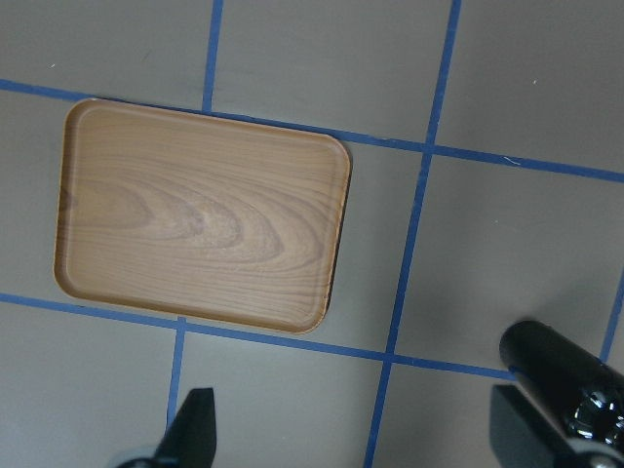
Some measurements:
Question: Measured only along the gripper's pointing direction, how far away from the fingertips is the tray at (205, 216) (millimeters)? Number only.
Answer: 351

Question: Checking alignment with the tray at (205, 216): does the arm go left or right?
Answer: left

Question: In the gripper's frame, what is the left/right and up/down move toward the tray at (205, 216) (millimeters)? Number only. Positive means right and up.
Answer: [-137, 39]

